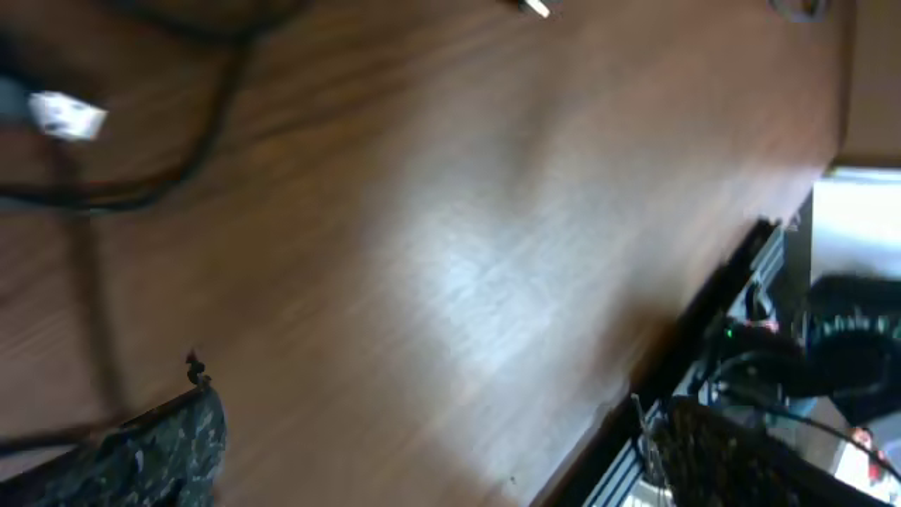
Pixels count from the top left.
What move in the plane at right angles to the fingers makes the tool tip face the small white tag at 71,119 head-on? A rough figure will do. -> 12 cm to the left, then 5 cm up
What is the forward (approach-axis) distance from the jaw tips to the small white tag at 71,119? A rough figure will do. -> approx. 7 cm
